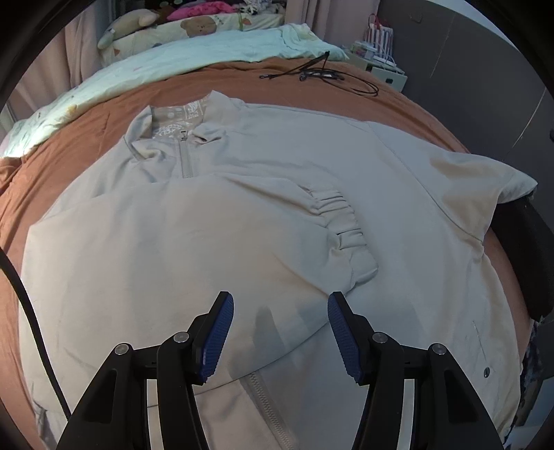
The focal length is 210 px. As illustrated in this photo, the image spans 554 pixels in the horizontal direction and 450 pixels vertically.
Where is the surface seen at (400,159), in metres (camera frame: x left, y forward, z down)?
(-0.197, 0.285, -0.127)

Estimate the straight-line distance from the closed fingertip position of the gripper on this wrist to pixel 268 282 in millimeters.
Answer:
42

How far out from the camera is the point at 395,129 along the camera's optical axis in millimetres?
337

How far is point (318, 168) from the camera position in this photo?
0.254 metres

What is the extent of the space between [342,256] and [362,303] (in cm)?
4.7

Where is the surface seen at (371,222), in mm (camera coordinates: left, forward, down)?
(-102, 218, -18)

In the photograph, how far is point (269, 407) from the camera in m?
0.127

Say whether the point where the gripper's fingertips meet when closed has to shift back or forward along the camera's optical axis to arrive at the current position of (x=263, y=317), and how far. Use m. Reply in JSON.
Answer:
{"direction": "forward", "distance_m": 0.027}

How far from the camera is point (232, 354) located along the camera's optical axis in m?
0.142

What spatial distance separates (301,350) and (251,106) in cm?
35.7

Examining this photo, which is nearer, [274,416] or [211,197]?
[274,416]

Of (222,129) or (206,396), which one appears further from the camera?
(222,129)

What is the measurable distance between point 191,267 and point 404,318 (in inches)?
8.05

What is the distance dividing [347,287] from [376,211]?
0.106 meters

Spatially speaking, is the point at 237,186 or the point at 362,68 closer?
the point at 237,186

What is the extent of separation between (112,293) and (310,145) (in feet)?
0.986

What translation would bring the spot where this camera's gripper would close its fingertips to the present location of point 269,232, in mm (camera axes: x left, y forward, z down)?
(7, 61, -41)

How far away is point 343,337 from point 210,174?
22.2 cm

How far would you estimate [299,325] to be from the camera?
0.516 ft

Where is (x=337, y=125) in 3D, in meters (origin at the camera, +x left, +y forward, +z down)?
(-0.099, 0.313, -0.191)

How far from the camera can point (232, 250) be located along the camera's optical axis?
0.603ft

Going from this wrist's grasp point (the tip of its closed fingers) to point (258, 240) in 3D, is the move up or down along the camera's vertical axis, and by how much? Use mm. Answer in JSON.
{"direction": "up", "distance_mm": 33}

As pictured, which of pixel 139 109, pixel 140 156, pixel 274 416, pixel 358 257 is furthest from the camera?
pixel 139 109

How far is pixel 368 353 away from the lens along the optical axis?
0.066m

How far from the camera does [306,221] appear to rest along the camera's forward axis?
0.643 ft

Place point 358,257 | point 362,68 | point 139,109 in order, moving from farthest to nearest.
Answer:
point 362,68 > point 139,109 > point 358,257

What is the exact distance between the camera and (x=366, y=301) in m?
0.176
